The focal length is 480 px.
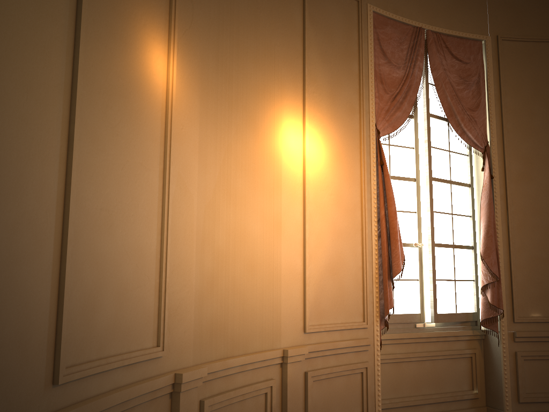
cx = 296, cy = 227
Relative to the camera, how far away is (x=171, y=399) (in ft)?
7.32

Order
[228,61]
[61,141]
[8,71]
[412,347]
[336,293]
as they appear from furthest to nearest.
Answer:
[412,347], [336,293], [228,61], [61,141], [8,71]

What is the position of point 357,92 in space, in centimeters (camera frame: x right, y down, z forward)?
(52, -114, 400)

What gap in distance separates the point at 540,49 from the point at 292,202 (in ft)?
10.8

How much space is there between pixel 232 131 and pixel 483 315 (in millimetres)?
2950

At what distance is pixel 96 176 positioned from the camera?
5.80ft

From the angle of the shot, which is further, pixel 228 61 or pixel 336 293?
pixel 336 293

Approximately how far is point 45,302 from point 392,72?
357cm

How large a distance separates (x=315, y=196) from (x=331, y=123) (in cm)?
64

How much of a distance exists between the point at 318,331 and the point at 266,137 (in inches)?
55.4

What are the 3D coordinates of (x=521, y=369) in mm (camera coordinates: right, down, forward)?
(2041, 1282, 4313)

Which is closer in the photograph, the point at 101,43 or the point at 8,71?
the point at 8,71

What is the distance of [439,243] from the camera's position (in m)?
4.42

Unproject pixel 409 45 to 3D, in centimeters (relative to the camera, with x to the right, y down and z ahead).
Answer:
(105, -170, 442)

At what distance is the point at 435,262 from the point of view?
14.2 ft

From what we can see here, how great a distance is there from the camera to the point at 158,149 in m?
2.22

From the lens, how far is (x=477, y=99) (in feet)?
15.1

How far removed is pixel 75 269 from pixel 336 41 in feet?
9.86

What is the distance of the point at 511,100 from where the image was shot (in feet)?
15.4

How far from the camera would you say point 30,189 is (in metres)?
1.40

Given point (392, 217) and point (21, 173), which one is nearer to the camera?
point (21, 173)

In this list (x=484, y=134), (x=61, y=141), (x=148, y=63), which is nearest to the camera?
(x=61, y=141)

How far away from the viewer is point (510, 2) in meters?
4.82
